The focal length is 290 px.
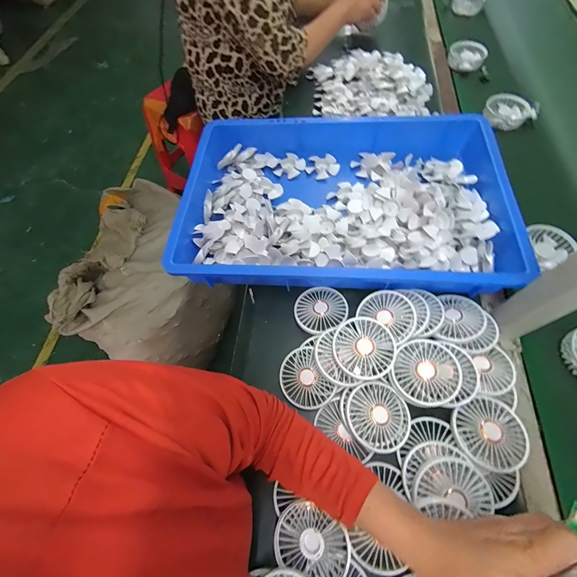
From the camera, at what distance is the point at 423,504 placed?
12.89 inches

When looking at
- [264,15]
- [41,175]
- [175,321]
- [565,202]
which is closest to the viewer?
[565,202]

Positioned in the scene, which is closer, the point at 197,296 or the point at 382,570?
the point at 382,570

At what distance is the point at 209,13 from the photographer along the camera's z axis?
72.0cm

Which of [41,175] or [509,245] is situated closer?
[509,245]

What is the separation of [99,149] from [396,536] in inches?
86.92

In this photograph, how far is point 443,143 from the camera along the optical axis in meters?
0.615

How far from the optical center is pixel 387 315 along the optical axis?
43.6 cm

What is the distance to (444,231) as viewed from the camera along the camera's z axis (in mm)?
480

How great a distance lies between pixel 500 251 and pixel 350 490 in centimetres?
43.5

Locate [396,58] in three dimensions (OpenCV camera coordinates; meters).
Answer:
(0.294, -0.624, 0.780)

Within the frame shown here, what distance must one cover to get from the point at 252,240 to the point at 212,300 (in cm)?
59.8

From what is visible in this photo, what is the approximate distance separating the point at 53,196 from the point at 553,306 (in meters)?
2.188

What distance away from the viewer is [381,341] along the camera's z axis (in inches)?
16.46

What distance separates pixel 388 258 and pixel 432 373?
0.611 feet

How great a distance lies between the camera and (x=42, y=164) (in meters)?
1.697

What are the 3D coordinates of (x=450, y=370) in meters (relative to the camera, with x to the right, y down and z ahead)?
(0.222, 0.112, 0.393)

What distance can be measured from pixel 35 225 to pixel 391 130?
1848 mm

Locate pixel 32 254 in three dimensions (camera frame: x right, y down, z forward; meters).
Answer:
(-1.257, -0.169, 1.412)

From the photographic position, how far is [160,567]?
167mm

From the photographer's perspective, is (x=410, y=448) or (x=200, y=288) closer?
(x=410, y=448)

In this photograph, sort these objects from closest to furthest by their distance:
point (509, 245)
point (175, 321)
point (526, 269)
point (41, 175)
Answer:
point (526, 269) < point (509, 245) < point (175, 321) < point (41, 175)

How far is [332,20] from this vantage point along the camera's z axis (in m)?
0.743
